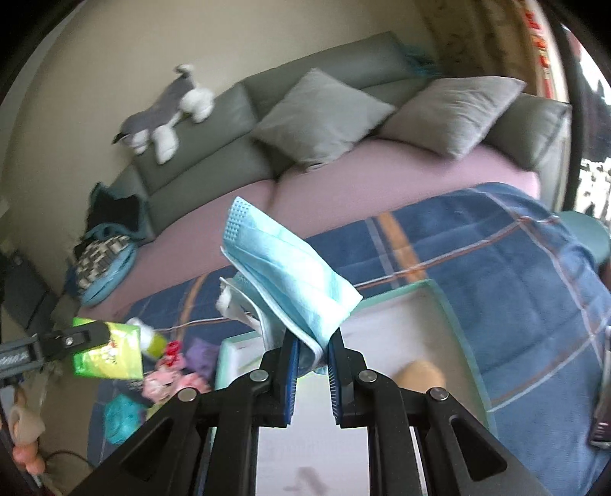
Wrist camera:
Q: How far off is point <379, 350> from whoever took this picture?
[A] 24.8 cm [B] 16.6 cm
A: A
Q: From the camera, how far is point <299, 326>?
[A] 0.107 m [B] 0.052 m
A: A
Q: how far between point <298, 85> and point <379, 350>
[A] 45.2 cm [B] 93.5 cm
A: B
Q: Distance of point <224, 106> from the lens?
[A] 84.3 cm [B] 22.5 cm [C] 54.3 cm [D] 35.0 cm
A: A
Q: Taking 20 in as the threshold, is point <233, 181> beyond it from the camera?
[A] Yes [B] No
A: A
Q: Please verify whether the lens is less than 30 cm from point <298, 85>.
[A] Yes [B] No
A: B
